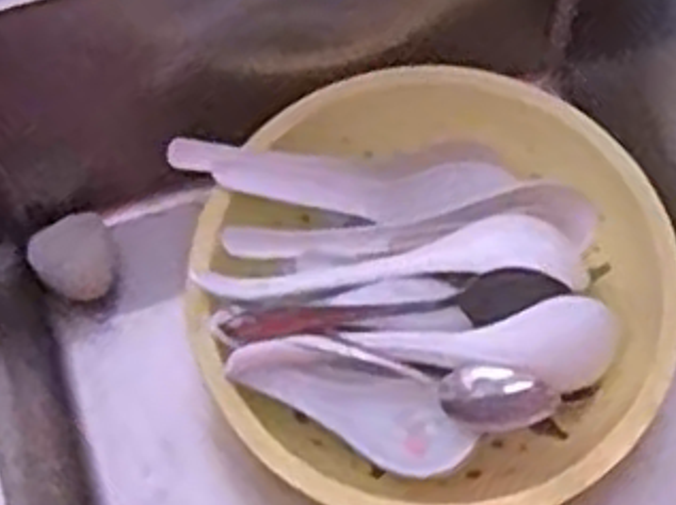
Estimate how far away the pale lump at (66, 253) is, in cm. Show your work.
Endpoints: (26, 258), (118, 258)
True span ≈ 5.1 cm
Span in the image = 118 − 26 = 92 px
Focal length ≈ 1230 px
Depth = focal length × true span / span in the image = 1230 × 5.1 / 92 = 68.2 cm
